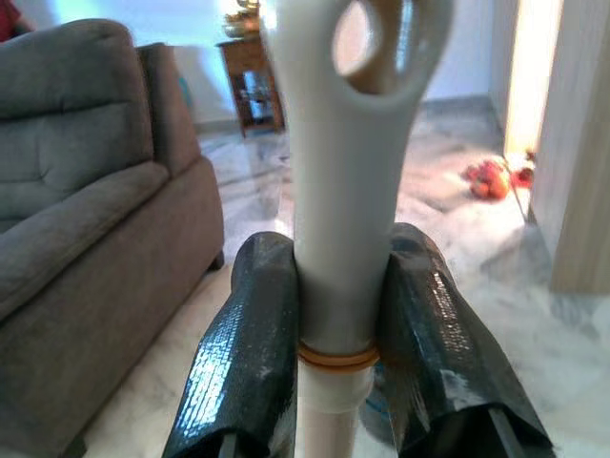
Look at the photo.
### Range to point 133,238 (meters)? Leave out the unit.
1.008

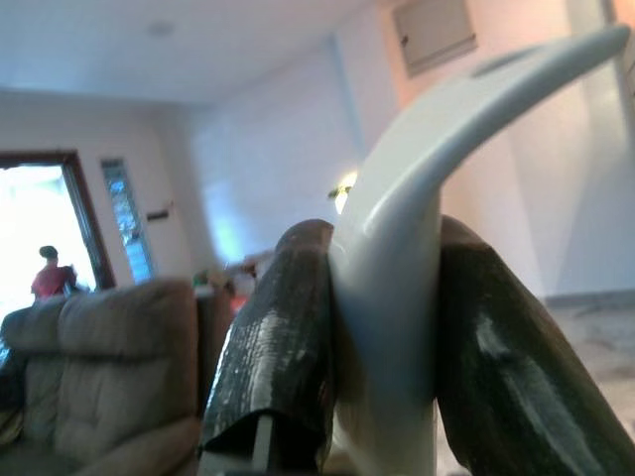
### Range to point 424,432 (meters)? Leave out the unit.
0.076

